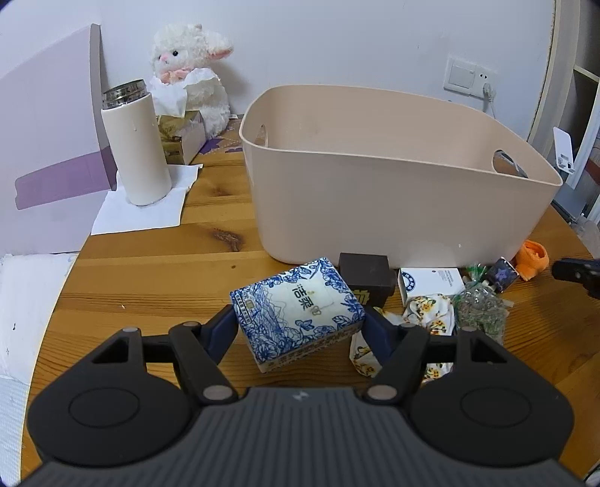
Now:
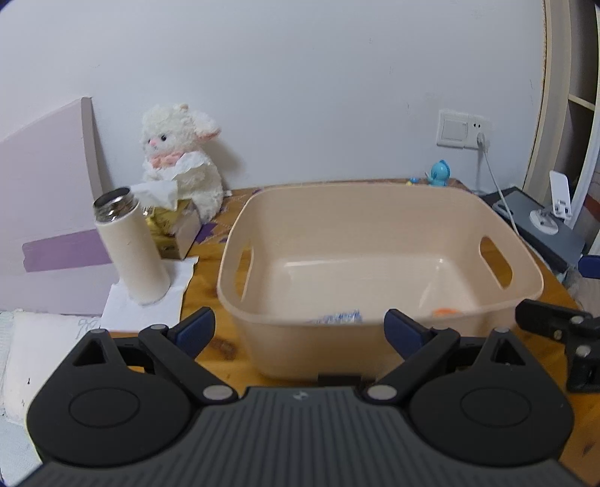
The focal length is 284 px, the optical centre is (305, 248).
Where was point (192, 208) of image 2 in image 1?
[199, 120]
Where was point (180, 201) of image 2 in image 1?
[188, 112]
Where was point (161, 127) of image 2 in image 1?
[173, 43]
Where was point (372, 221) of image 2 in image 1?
[387, 128]
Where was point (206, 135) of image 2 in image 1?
[219, 52]
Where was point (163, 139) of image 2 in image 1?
[175, 54]
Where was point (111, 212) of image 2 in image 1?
[120, 97]
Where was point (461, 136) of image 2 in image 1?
[468, 83]
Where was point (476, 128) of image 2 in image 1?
[482, 78]
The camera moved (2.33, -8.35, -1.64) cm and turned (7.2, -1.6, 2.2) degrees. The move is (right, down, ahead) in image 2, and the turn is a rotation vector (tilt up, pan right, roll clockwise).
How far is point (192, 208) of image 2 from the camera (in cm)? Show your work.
Match in image 1: (199, 120)
Lens distortion: too large to triangulate
Depth ≈ 45.7 cm
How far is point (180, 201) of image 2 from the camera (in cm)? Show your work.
Match in image 1: (188, 112)
Lens distortion: too large to triangulate
Depth ≈ 43.7 cm
